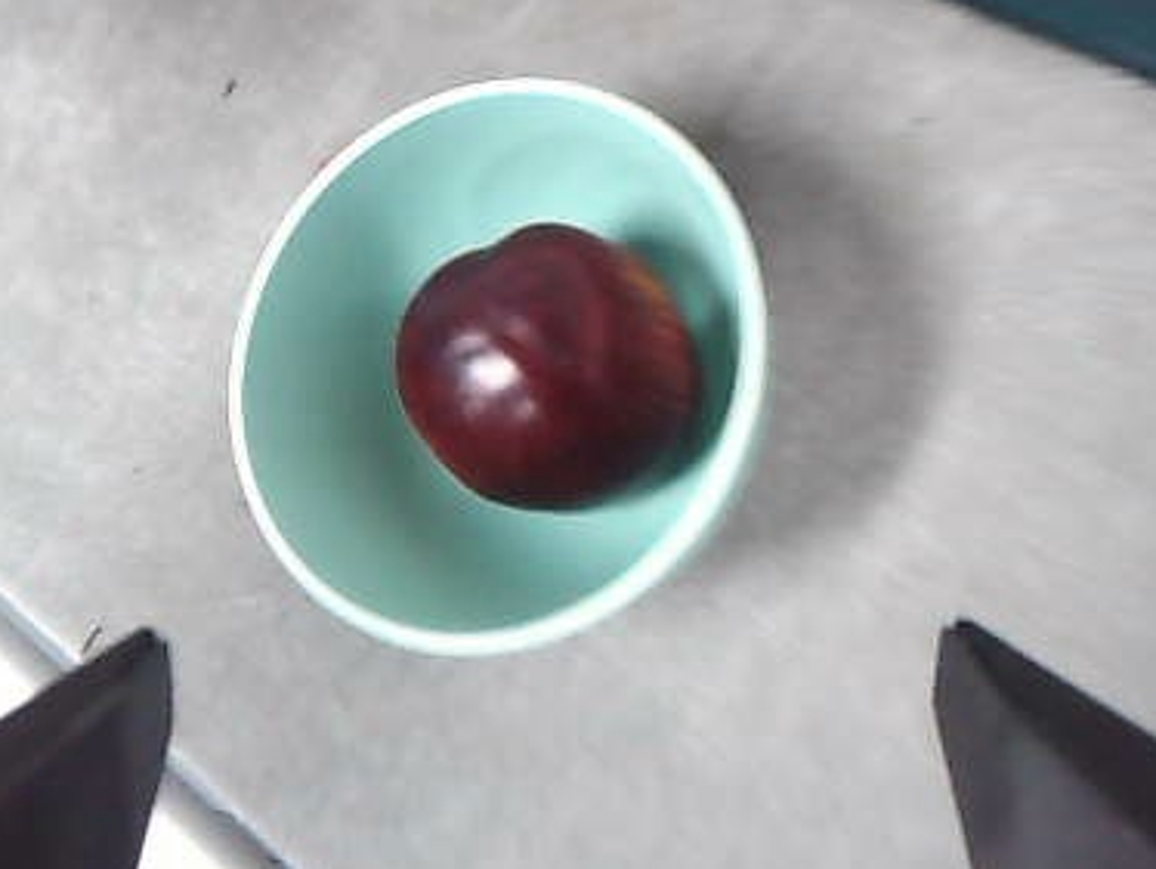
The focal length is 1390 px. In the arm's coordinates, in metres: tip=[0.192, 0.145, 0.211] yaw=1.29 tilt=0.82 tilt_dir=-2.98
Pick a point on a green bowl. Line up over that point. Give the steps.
Green bowl: pixel (313, 431)
Where the gripper would land: (936, 776)
Gap right in the image ~ -0.119 m
Gap up in the image ~ 0.071 m
Image right, in the arm's axes = (cos(yaw), sin(yaw)) = (cos(1.29), sin(1.29)) = (0.277, 0.961)
Image up, in the arm's axes = (-sin(yaw), cos(yaw)) = (-0.961, 0.277)
Move = gap right * image right + gap up * image up = -0.119 * (0.277, 0.961) + 0.071 * (-0.961, 0.277) = (-0.101, -0.095) m
Goal = tip + move = (0.192, 0.145) + (-0.101, -0.095) = (0.091, 0.050) m
Distance to move = sqrt((-0.101)**2 + (-0.095)**2) = 0.139 m
Lined up before the move (within 0.02 m)? 0.139 >= 0.02, so no
